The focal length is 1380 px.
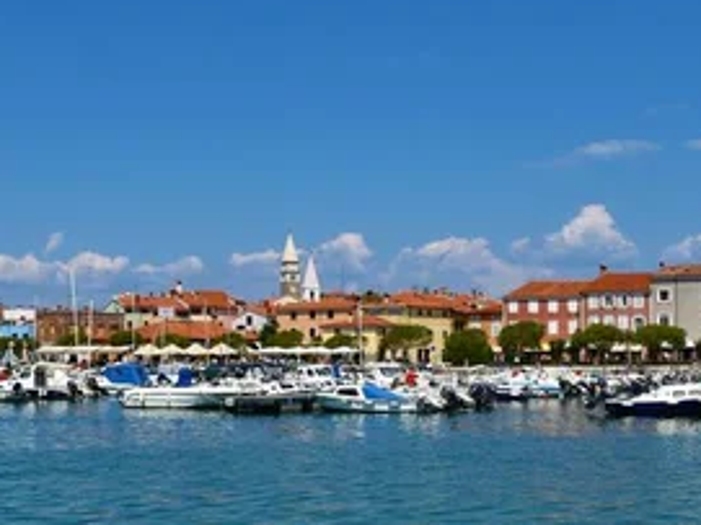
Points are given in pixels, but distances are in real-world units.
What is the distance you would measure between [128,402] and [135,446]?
25830mm

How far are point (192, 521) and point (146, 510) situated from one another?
201 cm

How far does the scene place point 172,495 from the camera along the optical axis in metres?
28.9

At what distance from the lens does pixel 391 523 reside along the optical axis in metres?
23.8

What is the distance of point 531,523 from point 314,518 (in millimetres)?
3927

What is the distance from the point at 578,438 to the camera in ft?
157

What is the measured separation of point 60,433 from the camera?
52.6 metres

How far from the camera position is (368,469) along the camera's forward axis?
35.6 meters

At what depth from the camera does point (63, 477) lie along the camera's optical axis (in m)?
33.8

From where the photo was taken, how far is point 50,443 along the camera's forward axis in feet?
153

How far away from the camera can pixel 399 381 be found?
73.7 metres

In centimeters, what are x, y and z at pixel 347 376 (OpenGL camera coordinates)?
(-14, -636, -7665)

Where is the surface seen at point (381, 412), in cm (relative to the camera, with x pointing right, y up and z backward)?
(147, -713, -6515)

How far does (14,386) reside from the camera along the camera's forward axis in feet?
259

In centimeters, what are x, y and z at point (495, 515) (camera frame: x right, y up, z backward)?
(262, -459, -2475)
